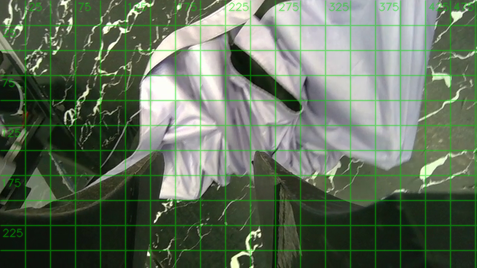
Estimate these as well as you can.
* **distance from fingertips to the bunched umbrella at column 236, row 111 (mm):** 76
